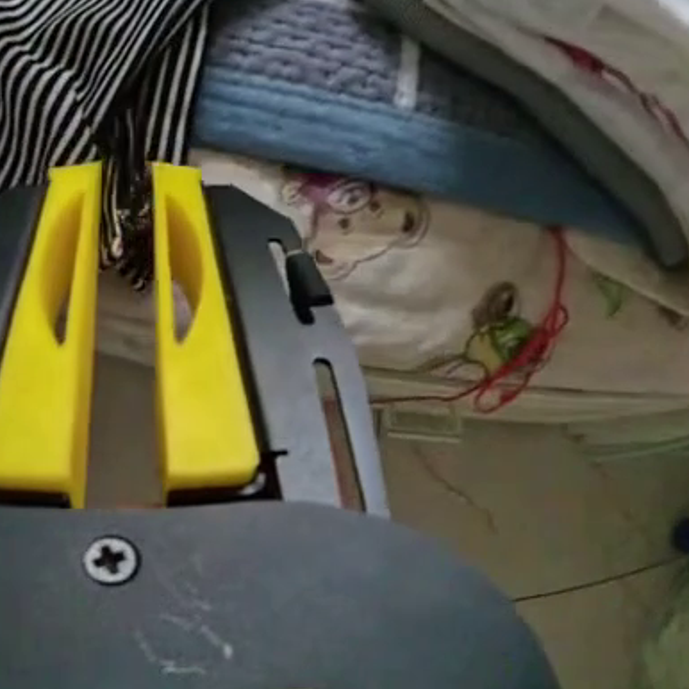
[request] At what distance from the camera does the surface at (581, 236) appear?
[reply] Maybe 0.242 m.
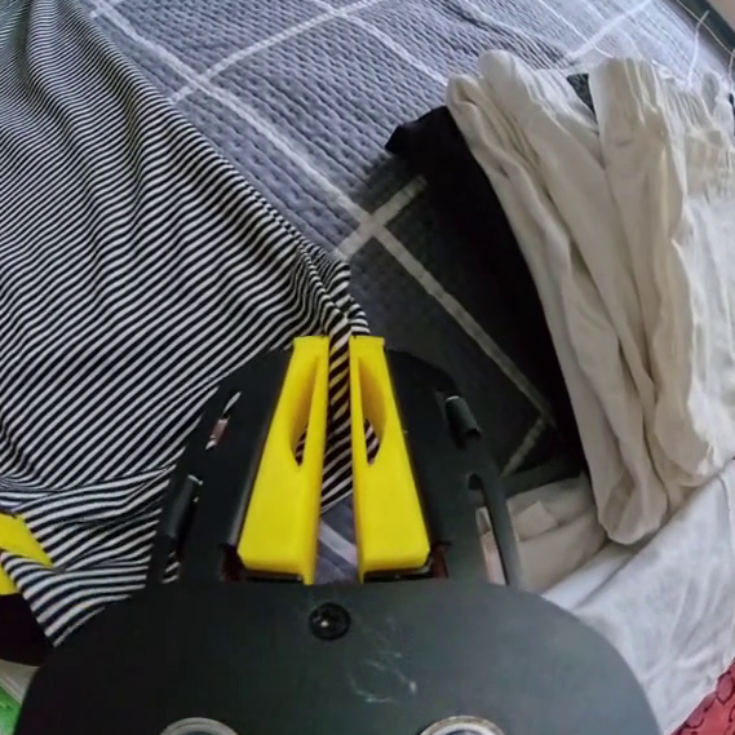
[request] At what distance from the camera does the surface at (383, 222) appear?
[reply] Maybe 0.213 m.
